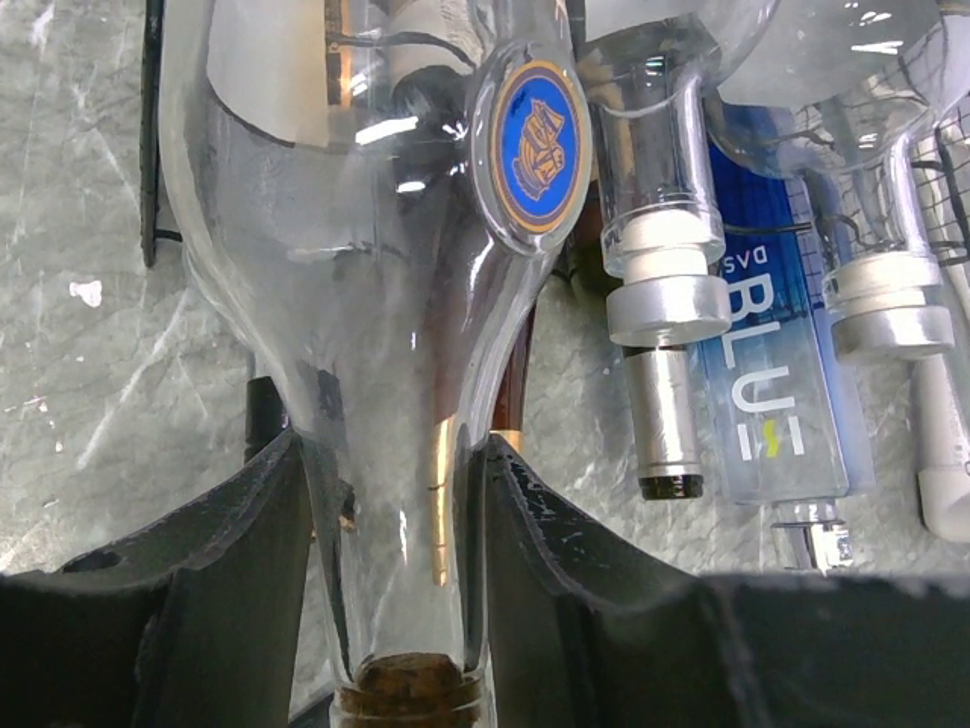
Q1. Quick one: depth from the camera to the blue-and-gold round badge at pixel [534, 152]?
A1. Close to 11 cm.

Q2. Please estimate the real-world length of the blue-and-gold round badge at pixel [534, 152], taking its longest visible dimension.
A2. Somewhere around 3 cm.

